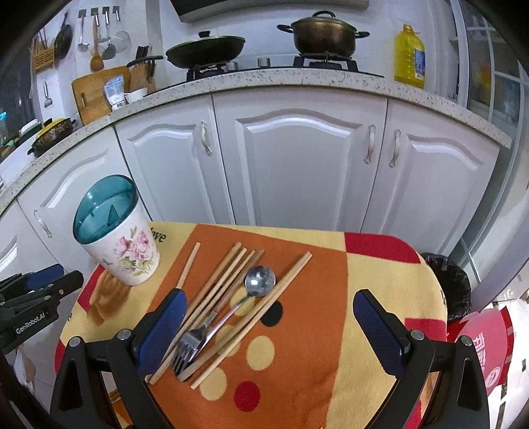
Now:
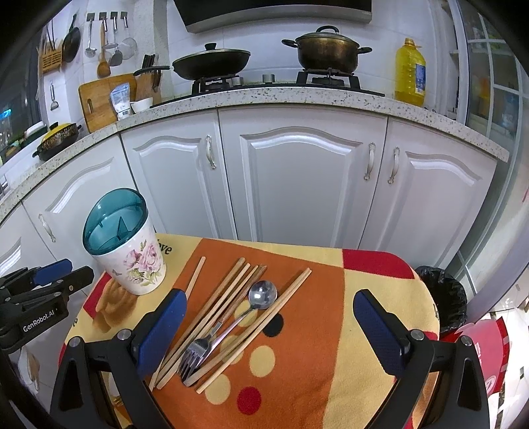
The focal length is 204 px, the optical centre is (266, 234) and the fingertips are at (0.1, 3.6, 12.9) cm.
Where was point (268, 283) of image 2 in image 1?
[265, 268]
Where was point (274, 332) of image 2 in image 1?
[273, 321]
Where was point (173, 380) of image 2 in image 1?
[166, 375]
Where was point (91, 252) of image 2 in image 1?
[81, 242]
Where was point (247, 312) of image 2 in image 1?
[244, 299]
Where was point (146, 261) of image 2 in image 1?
[138, 248]
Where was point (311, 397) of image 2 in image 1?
[314, 392]
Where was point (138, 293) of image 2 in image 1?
[131, 283]
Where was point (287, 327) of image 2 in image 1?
[287, 315]
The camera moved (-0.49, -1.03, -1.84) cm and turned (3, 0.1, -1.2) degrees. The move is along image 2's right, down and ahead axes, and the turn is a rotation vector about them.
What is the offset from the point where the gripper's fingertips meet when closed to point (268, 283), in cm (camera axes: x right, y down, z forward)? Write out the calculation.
Match in image 1: (265, 268)
Lens distortion: small
Corrected for the turn = (265, 268) rotated by (-3, -0.1, 1.2) degrees = (264, 279)
Disparity in x = 264 - 268 = -4 px, too small to triangulate
Depth ≈ 27.6 cm
Right of the camera = (x - centre x) * depth / focal length = (268 - 266) * 27.6 / 204 = 0.3 cm
Down from the camera = (y - centre y) * depth / focal length = (283 - 234) * 27.6 / 204 = 6.6 cm
From the fingertips = (right, down, depth) - fingertips = (0.3, 6.6, 27.6) - (0.1, 3.6, 12.9) = (0.2, 3.0, 14.7) cm
Between the fingers? no
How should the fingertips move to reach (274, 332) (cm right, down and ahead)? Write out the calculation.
Match in image 1: (273, 321)
Lens distortion: small
Corrected for the turn = (273, 321) rotated by (-3, -0.1, 1.2) degrees = (271, 334)
Disparity in x = 271 - 274 = -3 px, too small to triangulate
Depth ≈ 24.1 cm
Right of the camera ≈ 1.0 cm
Down from the camera ≈ 12.6 cm
From the fingertips = (right, down, depth) - fingertips = (1.0, 12.6, 24.1) - (0.1, 3.6, 12.9) = (0.9, 9.0, 11.2) cm
Between the fingers? no
